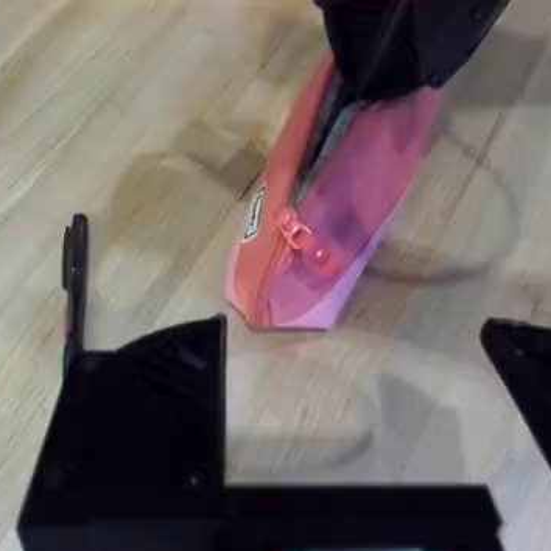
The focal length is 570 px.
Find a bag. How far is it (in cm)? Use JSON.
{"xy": [330, 186], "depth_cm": 31.4}
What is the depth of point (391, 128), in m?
0.340
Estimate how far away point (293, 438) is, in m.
0.351
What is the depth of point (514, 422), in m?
0.351
